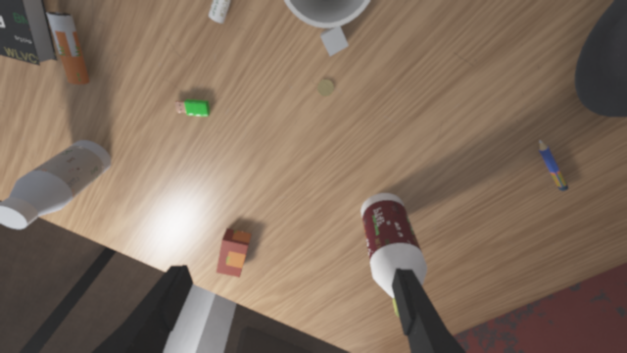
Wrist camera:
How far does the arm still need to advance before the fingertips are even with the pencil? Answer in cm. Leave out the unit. 22.7
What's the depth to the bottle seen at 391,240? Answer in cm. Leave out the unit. 31.7
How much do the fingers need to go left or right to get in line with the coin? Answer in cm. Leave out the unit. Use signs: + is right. 2.0
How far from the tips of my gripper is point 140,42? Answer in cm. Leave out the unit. 29.9
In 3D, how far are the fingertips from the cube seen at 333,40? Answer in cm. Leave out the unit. 22.6
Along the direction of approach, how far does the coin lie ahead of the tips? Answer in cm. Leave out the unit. 23.5
